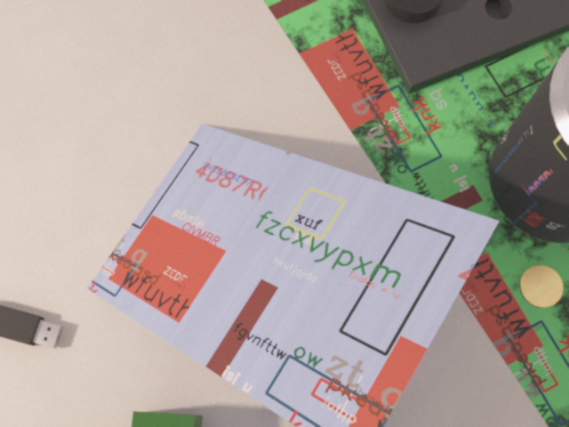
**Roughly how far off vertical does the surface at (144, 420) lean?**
90°

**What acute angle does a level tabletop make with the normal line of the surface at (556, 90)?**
45°

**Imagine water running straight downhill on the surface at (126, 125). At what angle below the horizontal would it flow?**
0°

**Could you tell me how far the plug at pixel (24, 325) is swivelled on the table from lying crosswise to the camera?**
15°

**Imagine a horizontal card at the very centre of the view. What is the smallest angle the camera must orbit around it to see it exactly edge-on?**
74°

